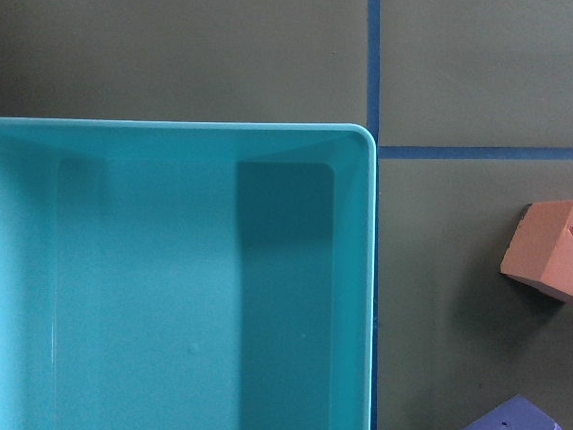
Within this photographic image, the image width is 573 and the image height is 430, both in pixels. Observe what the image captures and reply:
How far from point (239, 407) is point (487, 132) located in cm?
30.0

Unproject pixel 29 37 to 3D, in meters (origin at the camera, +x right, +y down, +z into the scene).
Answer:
(-0.205, -0.142, 0.352)

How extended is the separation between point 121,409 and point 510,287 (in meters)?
0.330

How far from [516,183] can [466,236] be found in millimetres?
59

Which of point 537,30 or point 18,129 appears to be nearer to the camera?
point 18,129

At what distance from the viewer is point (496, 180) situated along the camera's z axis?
358 millimetres

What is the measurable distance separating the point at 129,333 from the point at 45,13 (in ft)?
0.870

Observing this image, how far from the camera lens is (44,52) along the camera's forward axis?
1.155ft

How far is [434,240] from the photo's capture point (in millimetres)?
357

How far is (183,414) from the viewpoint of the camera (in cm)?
35.4

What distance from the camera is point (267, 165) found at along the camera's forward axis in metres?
0.354

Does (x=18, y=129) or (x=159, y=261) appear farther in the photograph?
(x=159, y=261)

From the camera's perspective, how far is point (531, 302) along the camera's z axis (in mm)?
359

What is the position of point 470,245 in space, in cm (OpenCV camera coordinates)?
(14.9, 2.5, 35.8)

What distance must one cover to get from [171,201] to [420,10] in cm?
25.1

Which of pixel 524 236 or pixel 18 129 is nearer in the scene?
pixel 18 129

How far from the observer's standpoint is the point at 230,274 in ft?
1.160

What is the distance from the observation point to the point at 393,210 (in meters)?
0.357

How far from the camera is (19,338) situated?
1.067 ft

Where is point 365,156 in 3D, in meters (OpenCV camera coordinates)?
(0.047, -0.035, 0.264)

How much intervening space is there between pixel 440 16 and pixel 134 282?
0.326 m
